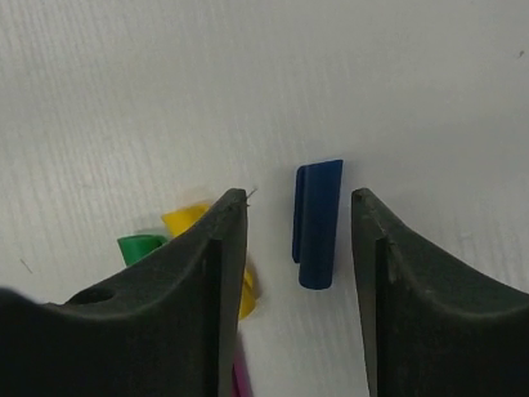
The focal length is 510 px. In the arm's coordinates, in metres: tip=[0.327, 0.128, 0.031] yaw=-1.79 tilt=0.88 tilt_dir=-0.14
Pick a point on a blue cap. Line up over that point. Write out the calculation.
Blue cap: pixel (317, 223)
Where the gripper would land: (301, 195)
Error right in the picture ≈ 0.004 m
Error up in the picture ≈ -0.009 m
Picture right, in the arm's axes = (cos(yaw), sin(yaw)) = (cos(-1.79), sin(-1.79)) = (-0.217, -0.976)
Picture up, in the arm's axes = (-sin(yaw), cos(yaw)) = (0.976, -0.217)
Move = error right × picture right + error up × picture up = 0.004 × (-0.217, -0.976) + (-0.009) × (0.976, -0.217) = (-0.010, -0.002) m
Target = tip + move = (0.327, 0.128) + (-0.010, -0.002) = (0.317, 0.126) m
Length of the move = √((-0.010)² + (-0.002)²) = 0.010 m
Lined up to begin with (within 0.02 m)? 0.010 < 0.02, so yes
